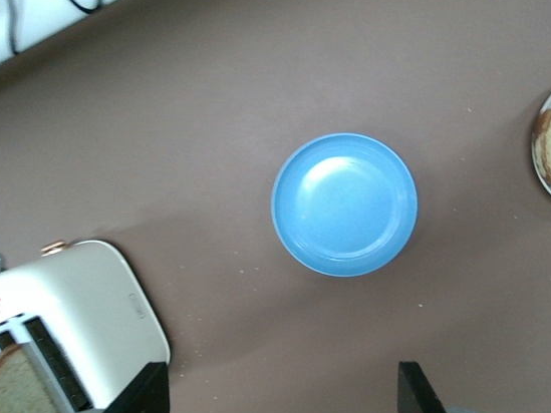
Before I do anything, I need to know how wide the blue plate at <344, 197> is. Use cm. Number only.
20.0
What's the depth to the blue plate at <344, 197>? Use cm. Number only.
54.6
